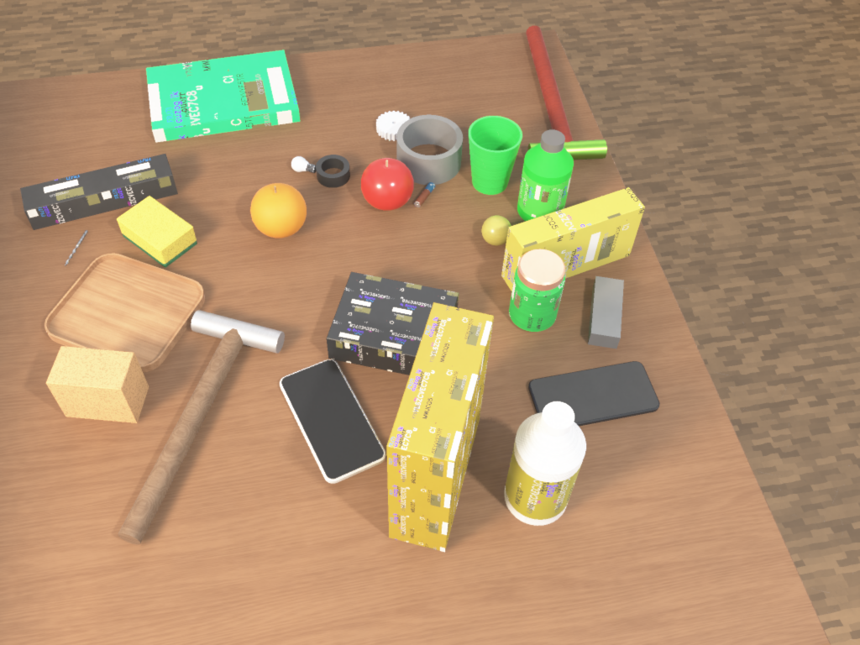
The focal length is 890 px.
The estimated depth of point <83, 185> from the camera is 1182 millimetres.
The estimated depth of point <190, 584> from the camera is 903 millimetres.
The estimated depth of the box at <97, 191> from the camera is 1176 millimetres.
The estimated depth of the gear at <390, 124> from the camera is 1307 millimetres.
